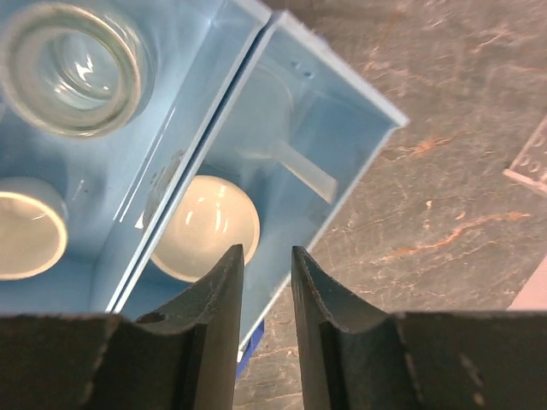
Is the tiny white cup at pixel (20,255) sitting left or right of the fingertips?
left
So if I just push forward from here, do I pass within 4 centimeters of the blue three-part tray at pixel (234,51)? Reply YES or NO.
NO.
How far does the hand have to reach forward to get level with the blue three-part tray, in cm? Digits only.
3.9
